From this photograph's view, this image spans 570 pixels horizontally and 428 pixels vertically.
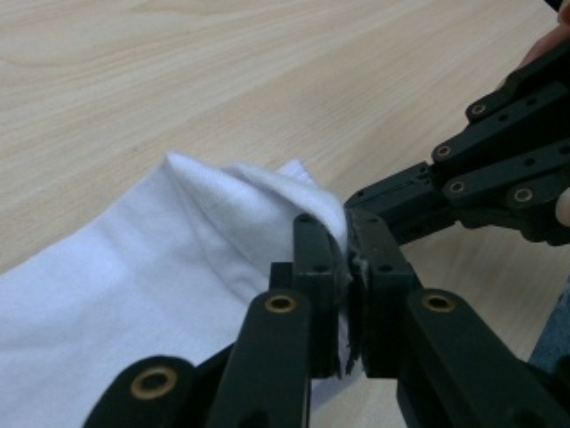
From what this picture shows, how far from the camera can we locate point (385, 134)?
0.218m

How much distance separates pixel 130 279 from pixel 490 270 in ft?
0.571

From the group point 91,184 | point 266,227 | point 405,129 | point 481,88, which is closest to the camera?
point 266,227

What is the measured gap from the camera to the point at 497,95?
0.465 ft

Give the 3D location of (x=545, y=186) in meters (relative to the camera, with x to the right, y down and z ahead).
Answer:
(0.078, -0.008, 0.111)

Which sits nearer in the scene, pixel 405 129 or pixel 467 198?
pixel 467 198

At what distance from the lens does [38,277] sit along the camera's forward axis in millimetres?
136

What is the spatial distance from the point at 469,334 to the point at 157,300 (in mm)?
114

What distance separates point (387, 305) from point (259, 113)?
0.473 feet

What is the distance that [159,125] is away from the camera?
17.7 centimetres

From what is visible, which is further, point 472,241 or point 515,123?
point 472,241

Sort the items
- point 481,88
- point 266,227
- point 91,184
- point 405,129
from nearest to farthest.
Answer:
point 266,227 → point 91,184 → point 405,129 → point 481,88

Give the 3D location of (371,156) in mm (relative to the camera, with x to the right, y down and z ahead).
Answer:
(47, -32, 208)

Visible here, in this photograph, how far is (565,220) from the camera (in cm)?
10.7

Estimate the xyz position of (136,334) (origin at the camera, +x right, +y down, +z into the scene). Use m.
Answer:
(-0.052, 0.042, 0.137)

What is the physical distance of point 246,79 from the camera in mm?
205

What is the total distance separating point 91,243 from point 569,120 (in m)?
0.176

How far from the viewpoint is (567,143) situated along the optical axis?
11.4 centimetres

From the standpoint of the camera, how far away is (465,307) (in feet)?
0.217

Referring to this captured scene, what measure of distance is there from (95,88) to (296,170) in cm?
9.7

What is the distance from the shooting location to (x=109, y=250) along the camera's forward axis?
0.147 meters

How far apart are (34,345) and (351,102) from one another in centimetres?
18.5

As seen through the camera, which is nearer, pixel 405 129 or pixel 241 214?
pixel 241 214
